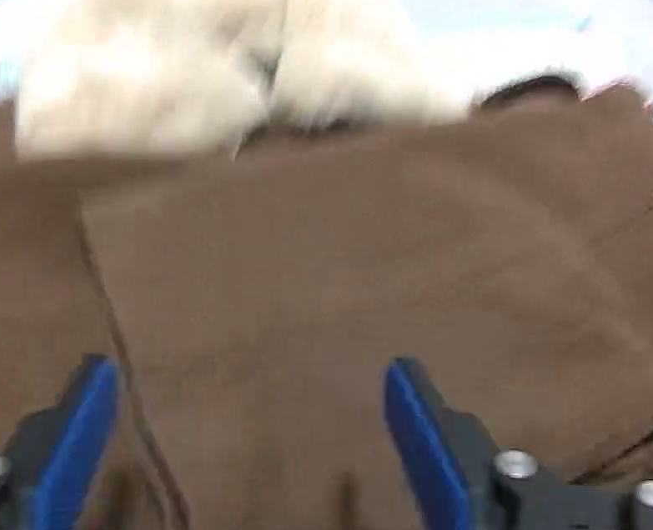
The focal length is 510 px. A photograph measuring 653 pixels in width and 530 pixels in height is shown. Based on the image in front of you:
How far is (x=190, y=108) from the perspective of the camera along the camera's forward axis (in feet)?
0.743

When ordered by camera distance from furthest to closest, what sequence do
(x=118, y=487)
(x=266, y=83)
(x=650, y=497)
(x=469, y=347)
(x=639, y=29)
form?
1. (x=639, y=29)
2. (x=266, y=83)
3. (x=469, y=347)
4. (x=118, y=487)
5. (x=650, y=497)

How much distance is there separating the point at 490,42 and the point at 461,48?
0.158 feet

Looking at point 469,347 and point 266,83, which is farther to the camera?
point 266,83

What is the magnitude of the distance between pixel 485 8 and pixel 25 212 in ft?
1.710

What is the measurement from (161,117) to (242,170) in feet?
0.177

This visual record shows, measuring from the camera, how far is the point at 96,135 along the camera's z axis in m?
0.204

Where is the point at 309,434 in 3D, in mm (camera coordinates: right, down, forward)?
(-4, 53, 154)

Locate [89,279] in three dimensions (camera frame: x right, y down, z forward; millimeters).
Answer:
(-87, 6, 175)

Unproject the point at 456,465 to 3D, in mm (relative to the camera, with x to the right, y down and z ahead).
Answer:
(24, 35, 84)

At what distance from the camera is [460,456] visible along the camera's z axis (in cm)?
8.6

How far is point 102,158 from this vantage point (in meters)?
0.197

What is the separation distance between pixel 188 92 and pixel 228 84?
0.020 m

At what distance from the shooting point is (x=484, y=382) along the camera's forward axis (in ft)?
0.574

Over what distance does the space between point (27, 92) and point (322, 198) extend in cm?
14.6

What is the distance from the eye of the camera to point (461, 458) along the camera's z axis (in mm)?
86

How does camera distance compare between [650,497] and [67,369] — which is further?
[67,369]

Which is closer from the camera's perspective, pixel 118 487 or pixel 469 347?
pixel 118 487

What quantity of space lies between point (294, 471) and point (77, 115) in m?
0.175

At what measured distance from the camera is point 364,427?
15.8 cm

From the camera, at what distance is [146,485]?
0.450 feet

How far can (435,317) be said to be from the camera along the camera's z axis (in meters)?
0.185

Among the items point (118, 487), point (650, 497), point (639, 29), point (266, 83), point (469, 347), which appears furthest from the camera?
point (639, 29)
